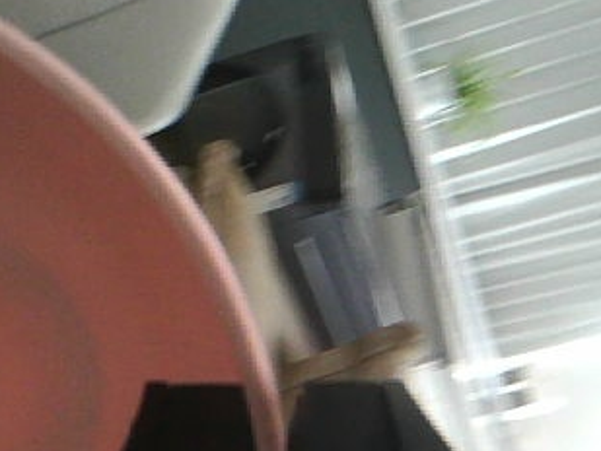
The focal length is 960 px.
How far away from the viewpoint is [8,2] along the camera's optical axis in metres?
0.992

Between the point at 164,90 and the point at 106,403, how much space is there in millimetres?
897

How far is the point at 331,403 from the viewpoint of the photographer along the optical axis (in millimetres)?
106

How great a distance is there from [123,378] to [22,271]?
0.079 ft

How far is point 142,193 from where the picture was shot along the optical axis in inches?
5.02

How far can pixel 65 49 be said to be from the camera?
101.4 cm

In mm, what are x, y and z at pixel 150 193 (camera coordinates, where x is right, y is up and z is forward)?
(-18, 4, 116)

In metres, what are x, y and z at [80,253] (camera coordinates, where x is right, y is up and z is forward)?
(-0.034, -0.004, 0.147)

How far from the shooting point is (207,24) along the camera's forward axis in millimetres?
1047

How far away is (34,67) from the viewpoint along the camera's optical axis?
4.43 inches

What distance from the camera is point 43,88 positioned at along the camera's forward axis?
0.120 metres

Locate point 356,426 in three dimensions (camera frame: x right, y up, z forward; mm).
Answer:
(6, -21, 102)

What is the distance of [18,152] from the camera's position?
0.450 feet

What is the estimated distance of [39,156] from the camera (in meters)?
0.136
